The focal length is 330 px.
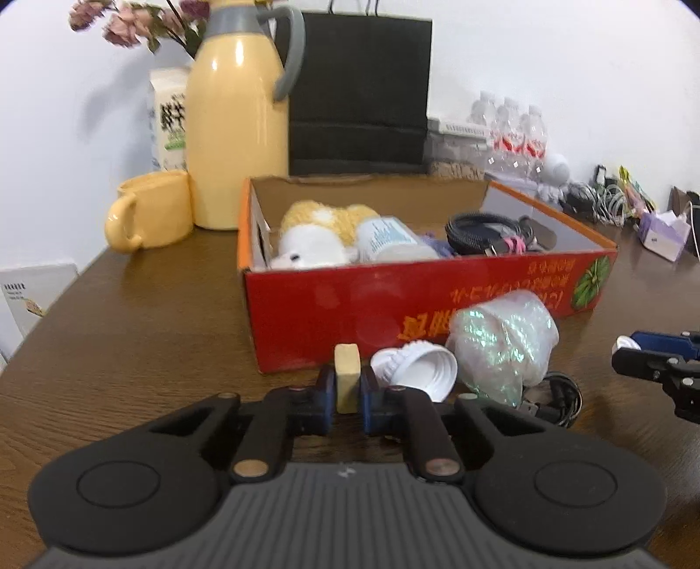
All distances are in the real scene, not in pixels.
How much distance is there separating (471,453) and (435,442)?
0.046 feet

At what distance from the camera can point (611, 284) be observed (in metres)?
0.324

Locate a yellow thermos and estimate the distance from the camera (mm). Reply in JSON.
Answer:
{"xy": [236, 131], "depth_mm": 328}

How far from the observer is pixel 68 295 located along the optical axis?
247 millimetres

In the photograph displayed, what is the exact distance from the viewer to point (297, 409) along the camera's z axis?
9.0 cm

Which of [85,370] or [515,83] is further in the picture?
[515,83]

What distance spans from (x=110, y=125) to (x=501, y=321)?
76.0 centimetres

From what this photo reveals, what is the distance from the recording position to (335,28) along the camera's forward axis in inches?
15.39

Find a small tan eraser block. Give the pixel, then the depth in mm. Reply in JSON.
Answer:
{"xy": [347, 377], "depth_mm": 130}

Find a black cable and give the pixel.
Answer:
[556,398]

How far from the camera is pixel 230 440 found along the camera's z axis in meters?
0.078

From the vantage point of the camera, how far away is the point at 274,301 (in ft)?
0.524

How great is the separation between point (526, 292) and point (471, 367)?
2.21 inches

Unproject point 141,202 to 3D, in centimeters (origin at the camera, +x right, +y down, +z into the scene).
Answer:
(-23.4, -10.1, 30.8)

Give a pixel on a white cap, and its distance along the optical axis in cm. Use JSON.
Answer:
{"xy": [420, 366], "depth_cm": 15.2}

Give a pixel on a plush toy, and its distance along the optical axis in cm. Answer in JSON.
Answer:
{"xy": [315, 237], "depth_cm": 24.4}

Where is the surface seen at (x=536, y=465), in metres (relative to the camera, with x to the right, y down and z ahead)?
(0.040, 0.036, 0.054)

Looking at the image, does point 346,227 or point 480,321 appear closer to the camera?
point 480,321

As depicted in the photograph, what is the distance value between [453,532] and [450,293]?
0.520ft

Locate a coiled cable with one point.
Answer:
(486,230)

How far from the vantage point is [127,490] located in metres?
0.043

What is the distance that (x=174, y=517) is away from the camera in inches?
1.58

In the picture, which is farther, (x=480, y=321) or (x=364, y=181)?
(x=364, y=181)
